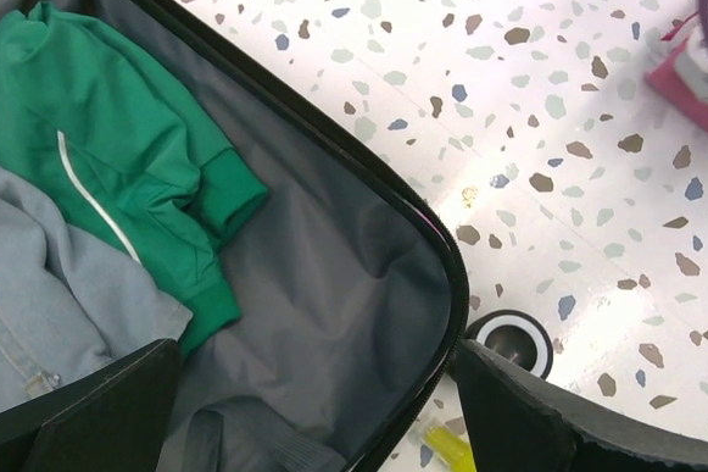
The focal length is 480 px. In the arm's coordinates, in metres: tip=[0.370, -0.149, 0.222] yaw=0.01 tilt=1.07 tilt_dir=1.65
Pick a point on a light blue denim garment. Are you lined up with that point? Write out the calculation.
Light blue denim garment: at (17, 292)
Spot straight below the gripper: (355, 365)
Error right in the image ≈ -0.200 m
Error up in the image ≈ 0.040 m
Image right, in the arm's axes = (cos(yaw), sin(yaw)) = (cos(0.01), sin(0.01)) = (1.000, 0.010)
Image up, in the arm's axes = (-sin(yaw), cos(yaw)) = (-0.010, 1.000)
Move = error right × image right + error up × image up = -0.200 × (1.000, 0.010) + 0.040 × (-0.010, 1.000) = (-0.200, 0.038) m
Target = tip + move = (0.370, -0.149) + (-0.200, 0.038) = (0.170, -0.111) m
Length of the move = √((-0.200)² + 0.038²) = 0.204 m
Lined up (within 0.02 m)? 0.204 ≥ 0.02, so no
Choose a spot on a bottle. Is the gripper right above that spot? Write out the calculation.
Bottle: at (456, 456)
Spot straight below the gripper: (355, 365)
Error right in the image ≈ 0.065 m
Error up in the image ≈ -0.060 m
Image right, in the arm's axes = (cos(yaw), sin(yaw)) = (cos(0.01), sin(0.01)) = (1.000, 0.010)
Image up, in the arm's axes = (-sin(yaw), cos(yaw)) = (-0.010, 1.000)
Move = error right × image right + error up × image up = 0.065 × (1.000, 0.010) + (-0.060) × (-0.010, 1.000) = (0.066, -0.059) m
Target = tip + move = (0.370, -0.149) + (0.066, -0.059) = (0.436, -0.208) m
Length of the move = √(0.066² + (-0.059)²) = 0.089 m
Lined up (within 0.02 m)? 0.089 ≥ 0.02, so no
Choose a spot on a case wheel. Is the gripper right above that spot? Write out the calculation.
Case wheel: at (513, 338)
Spot straight below the gripper: (355, 365)
Error right in the image ≈ 0.101 m
Error up in the image ≈ 0.016 m
Image right, in the arm's axes = (cos(yaw), sin(yaw)) = (cos(0.01), sin(0.01)) = (1.000, 0.010)
Image up, in the arm's axes = (-sin(yaw), cos(yaw)) = (-0.010, 1.000)
Move = error right × image right + error up × image up = 0.101 × (1.000, 0.010) + 0.016 × (-0.010, 1.000) = (0.101, 0.017) m
Target = tip + move = (0.370, -0.149) + (0.101, 0.017) = (0.471, -0.132) m
Length of the move = √(0.101² + 0.017²) = 0.102 m
Lined up (within 0.02 m)? 0.102 ≥ 0.02, so no
